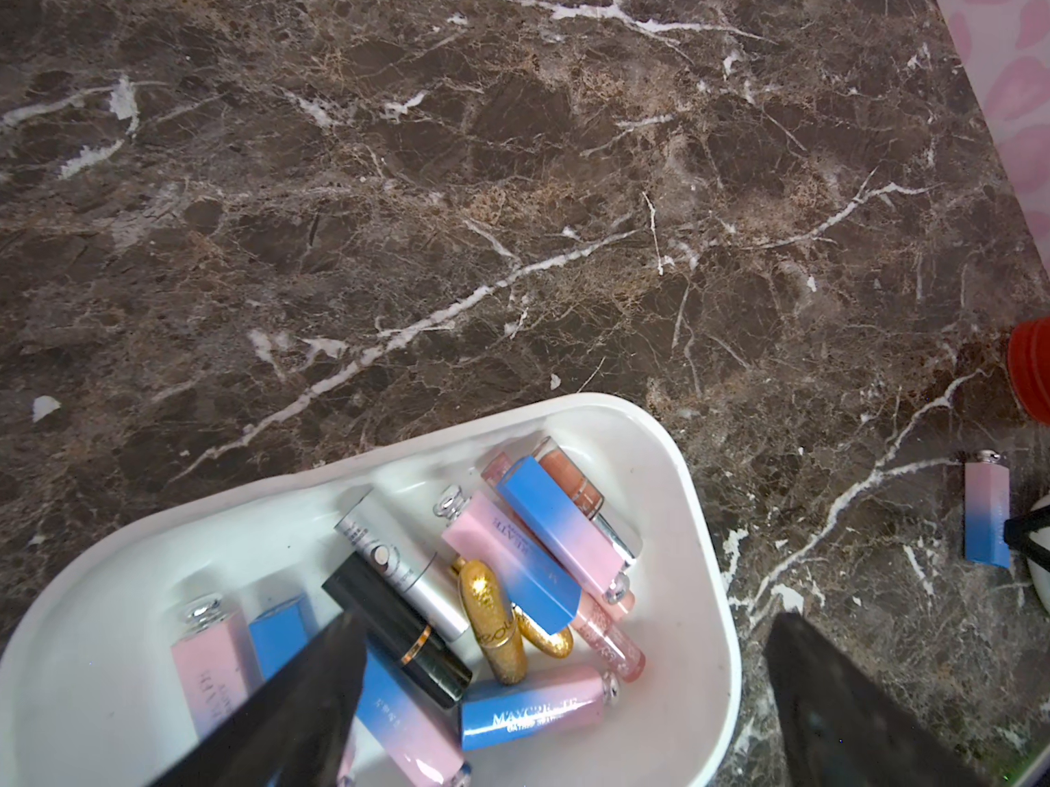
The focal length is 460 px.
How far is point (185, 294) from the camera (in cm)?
22.1
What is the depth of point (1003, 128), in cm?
49.5
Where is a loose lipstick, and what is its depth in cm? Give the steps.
Pixel: (985, 516)
Opposite edges: (987, 451), (987, 565)
Size in pixels = 565 - 451 = 114 px
True size ≈ 8.3 cm
Depth = focal length · true size / size in pixels = 460 · 8.3 / 114 = 33.5 cm
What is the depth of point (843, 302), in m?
0.354
